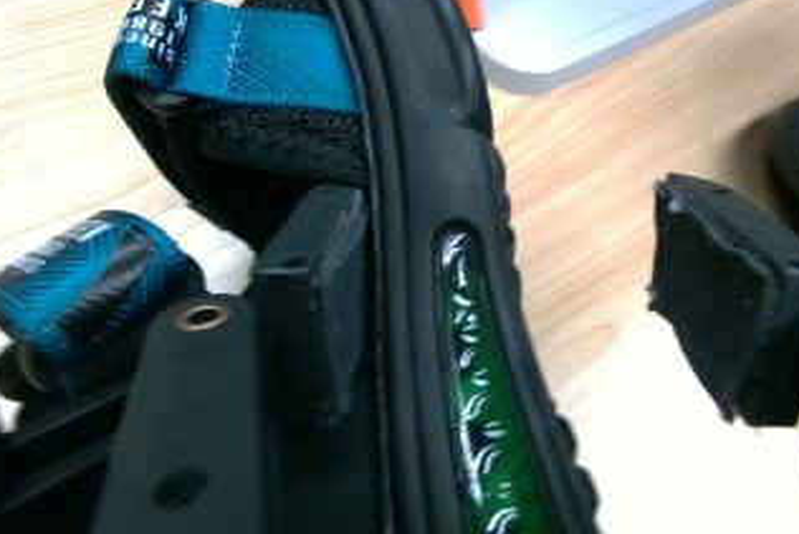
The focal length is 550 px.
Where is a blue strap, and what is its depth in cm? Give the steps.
Location: (206, 49)
Edge pixels: (230, 101), (247, 9)
Size in the image = √((247 - 230)² + (101 - 9)²) = 94 px
Real size ≈ 1.8 cm
Depth = focal length × real size / size in the image = 550 × 1.8 / 94 = 10.5 cm
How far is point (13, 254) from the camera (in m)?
0.145
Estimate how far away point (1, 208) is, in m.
0.150
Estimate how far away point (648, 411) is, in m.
0.163
